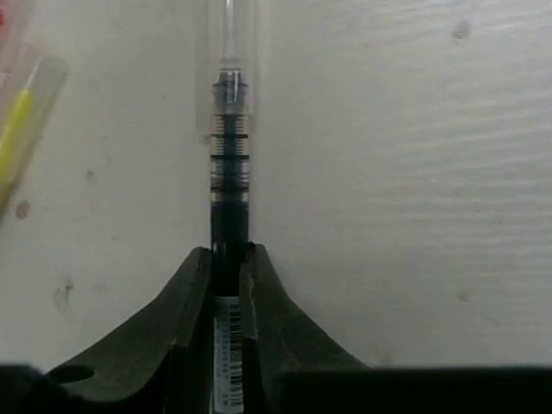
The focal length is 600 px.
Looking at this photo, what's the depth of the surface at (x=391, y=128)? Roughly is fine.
6 inches
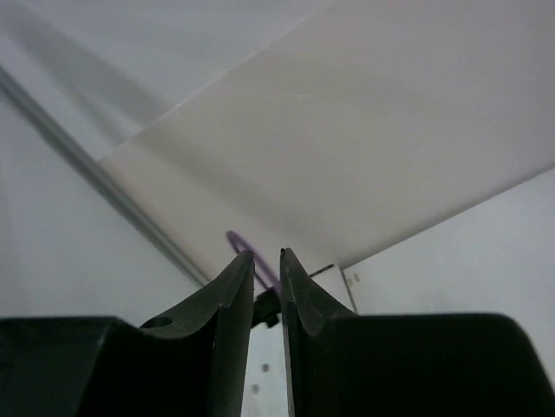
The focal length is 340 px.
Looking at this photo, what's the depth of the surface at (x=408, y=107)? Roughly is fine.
27 inches
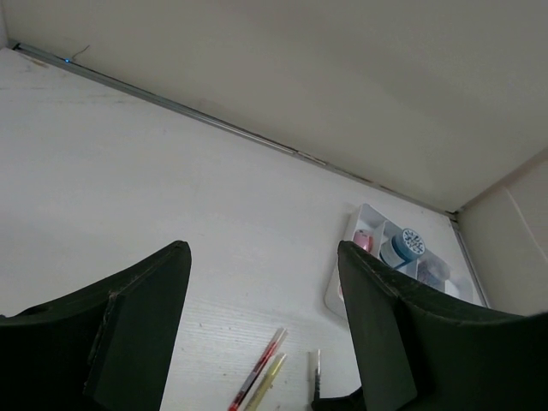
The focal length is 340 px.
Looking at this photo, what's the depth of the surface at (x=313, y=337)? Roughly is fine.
21 inches
